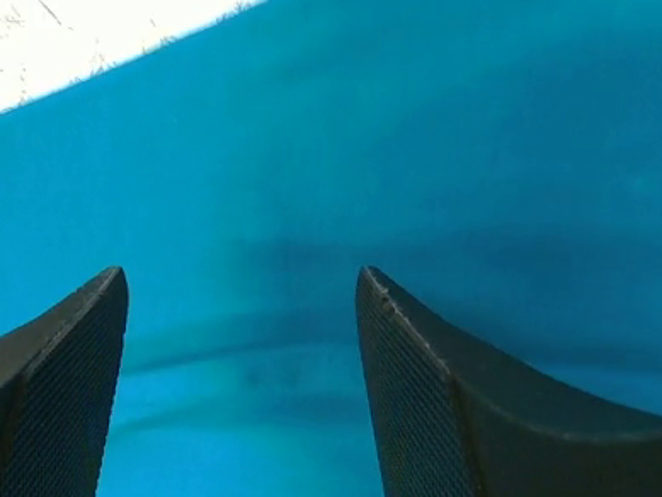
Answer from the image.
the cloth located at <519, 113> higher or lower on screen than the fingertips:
higher
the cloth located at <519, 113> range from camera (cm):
15
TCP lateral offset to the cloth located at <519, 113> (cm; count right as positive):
+6
